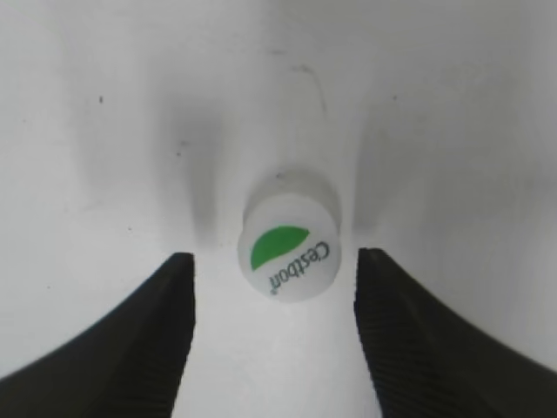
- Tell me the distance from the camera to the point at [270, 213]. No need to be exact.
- approximately 119 millimetres
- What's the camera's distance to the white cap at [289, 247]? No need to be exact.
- approximately 118 millimetres
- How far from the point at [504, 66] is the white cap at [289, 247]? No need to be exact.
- approximately 73 millimetres
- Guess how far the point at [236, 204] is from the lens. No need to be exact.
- approximately 130 millimetres
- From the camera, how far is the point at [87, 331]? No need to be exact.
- approximately 80 millimetres
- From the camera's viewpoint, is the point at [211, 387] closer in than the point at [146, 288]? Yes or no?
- no
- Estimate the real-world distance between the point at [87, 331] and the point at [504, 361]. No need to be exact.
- approximately 73 millimetres
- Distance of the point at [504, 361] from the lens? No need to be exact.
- approximately 69 millimetres
